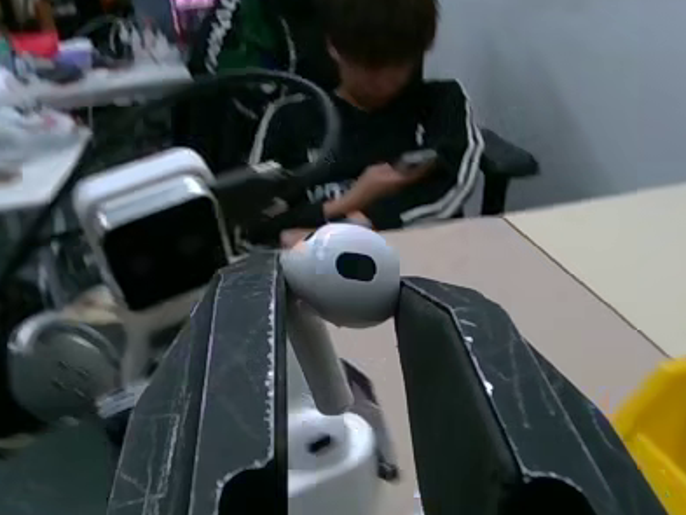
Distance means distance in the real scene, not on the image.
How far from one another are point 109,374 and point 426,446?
25.8cm

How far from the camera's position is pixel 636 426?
0.378 m

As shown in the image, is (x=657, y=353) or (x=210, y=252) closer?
(x=210, y=252)

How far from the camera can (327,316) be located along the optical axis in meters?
0.101

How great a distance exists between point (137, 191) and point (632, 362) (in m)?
0.413

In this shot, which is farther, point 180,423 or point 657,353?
point 657,353

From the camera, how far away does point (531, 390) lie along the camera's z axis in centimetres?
7.0

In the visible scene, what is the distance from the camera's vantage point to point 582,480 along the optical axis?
0.206ft

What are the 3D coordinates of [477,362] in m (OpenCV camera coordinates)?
(0.014, 0.011, 0.073)

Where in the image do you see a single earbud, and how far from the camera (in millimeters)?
(339,280), 100 millimeters

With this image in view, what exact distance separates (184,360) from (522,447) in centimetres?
3.4

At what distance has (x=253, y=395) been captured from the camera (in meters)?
0.065

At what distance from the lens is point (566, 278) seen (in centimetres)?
63.6

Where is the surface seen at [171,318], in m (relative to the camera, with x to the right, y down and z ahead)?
(-0.061, 0.022, 0.242)

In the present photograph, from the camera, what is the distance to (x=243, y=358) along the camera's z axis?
70mm

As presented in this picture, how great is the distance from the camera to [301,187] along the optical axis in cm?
24.5

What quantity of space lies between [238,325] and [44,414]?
0.292 m

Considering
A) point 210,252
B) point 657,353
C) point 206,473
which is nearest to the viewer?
point 206,473
